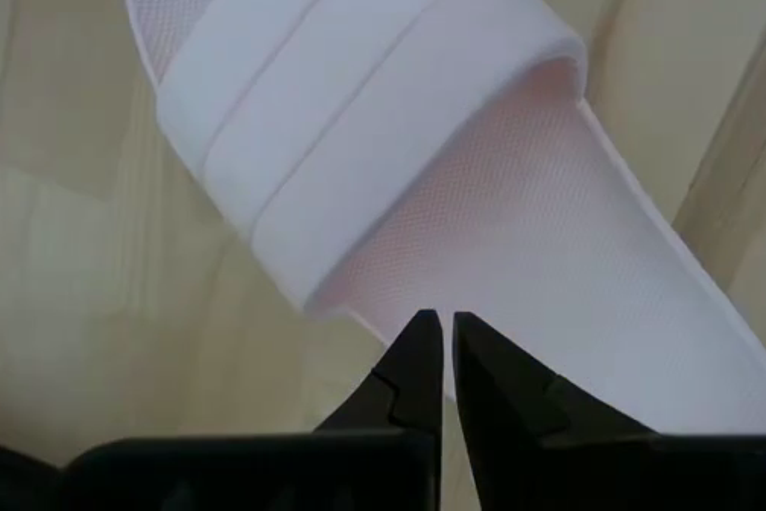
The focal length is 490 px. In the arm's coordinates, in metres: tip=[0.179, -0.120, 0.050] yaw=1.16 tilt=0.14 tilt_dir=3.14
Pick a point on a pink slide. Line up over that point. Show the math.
Pink slide: pixel (382, 128)
Going straight down, the gripper lands at: (441, 260)
Gap right in the picture ~ -0.014 m
Gap up in the picture ~ 0.043 m
Picture right, in the arm's axes = (cos(yaw), sin(yaw)) = (cos(1.16), sin(1.16)) = (0.399, 0.917)
Picture up, in the arm's axes = (-sin(yaw), cos(yaw)) = (-0.917, 0.399)
Move = gap right * picture right + gap up * picture up = -0.014 * (0.399, 0.917) + 0.043 * (-0.917, 0.399) = (-0.045, 0.004) m
Target = tip + move = (0.179, -0.120) + (-0.045, 0.004) = (0.134, -0.116) m
Length of the move = sqrt((-0.045)**2 + 0.004**2) = 0.045 m
Already lined up (within 0.02 m)? 0.045 >= 0.02, so no
